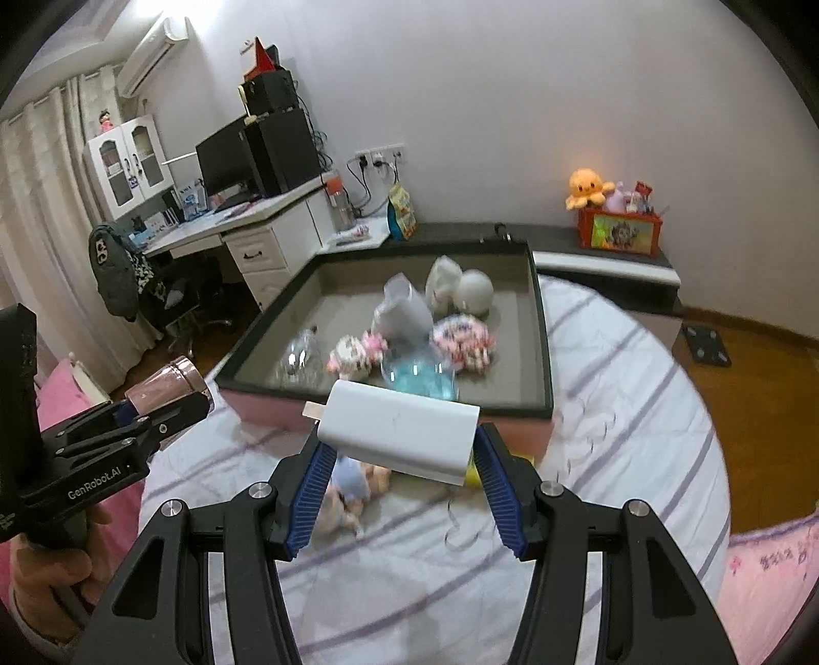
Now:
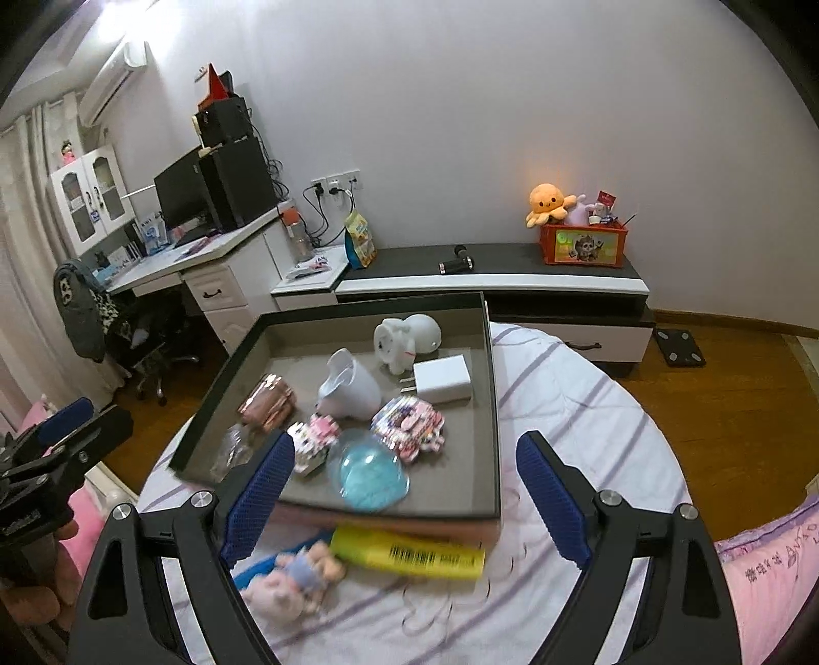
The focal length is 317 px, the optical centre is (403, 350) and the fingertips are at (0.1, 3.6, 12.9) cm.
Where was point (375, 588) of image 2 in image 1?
[419, 501]
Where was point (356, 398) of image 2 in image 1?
[410, 318]
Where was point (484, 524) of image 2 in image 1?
[534, 422]
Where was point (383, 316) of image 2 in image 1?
[435, 257]
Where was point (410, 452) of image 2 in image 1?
[459, 363]
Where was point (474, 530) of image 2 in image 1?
[523, 430]
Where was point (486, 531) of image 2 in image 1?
[537, 433]
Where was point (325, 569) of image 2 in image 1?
[371, 471]
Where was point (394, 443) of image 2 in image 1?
[448, 350]
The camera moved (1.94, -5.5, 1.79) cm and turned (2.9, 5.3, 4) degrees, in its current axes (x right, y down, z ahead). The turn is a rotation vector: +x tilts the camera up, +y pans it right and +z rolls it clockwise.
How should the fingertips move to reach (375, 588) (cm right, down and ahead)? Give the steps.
In image 1: (419, 501)
Lens distortion: too large to triangulate
Estimated depth ≈ 17.5 cm
Right of the camera ≈ -1.9 cm
Down from the camera ≈ 16.6 cm
Offset = (right, down, depth) - fingertips = (-1.9, 16.6, 17.5) - (0.1, 3.6, 12.9) = (-2.0, 13.0, 4.6) cm
Between the fingers? no
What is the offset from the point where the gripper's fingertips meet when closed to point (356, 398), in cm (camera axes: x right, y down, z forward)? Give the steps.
In image 1: (410, 318)
Lens distortion: small
With the camera's turn undone = (410, 318) rotated by (-2.9, -5.3, -4) degrees = (379, 335)
Parallax in y = 335 - 398 = -63 px
Pixels from centre = 335 - 350 = -15 px
Depth = (focal length · move down - pixels from centre · move ahead) / parallax = (317 · (-5.5) - (-15) · 1.79) / (-63) = (-1743.5 - (-26.85)) / (-63) = -1716.65 / (-63) = 27.2 cm
Right of the camera = (x - centre x) · depth / focal length = (356 - 403) · 27.2 / 317 = -4.0 cm
Down from the camera = (y - centre y) · depth / focal length = (398 - 350) · 27.2 / 317 = 4.1 cm
Offset = (right, down, depth) - fingertips = (-4.0, 4.1, 27.2) - (0.1, 3.6, 12.9) = (-4.1, 0.5, 14.3) cm
Between the fingers? no
